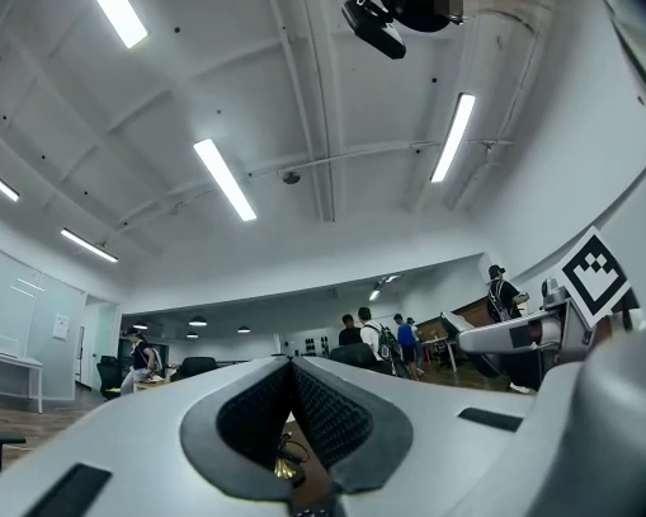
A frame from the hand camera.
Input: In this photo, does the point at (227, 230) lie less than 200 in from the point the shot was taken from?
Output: yes
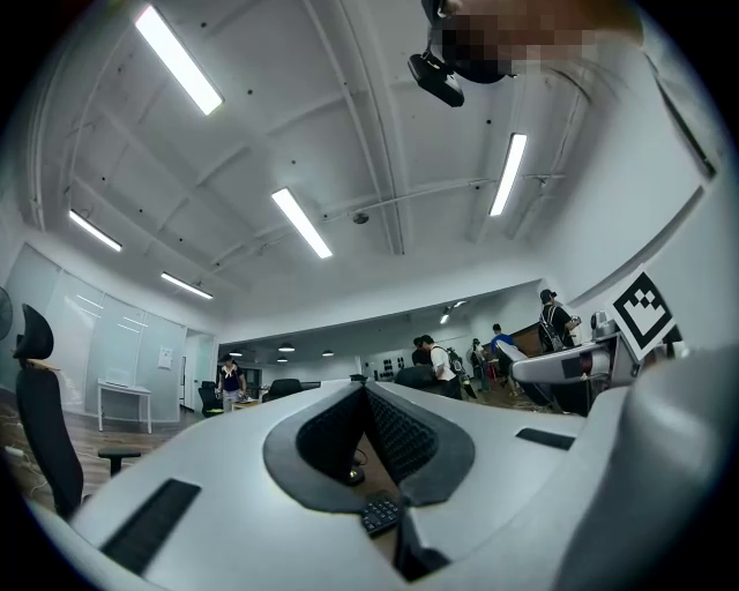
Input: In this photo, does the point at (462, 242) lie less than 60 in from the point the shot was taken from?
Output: no
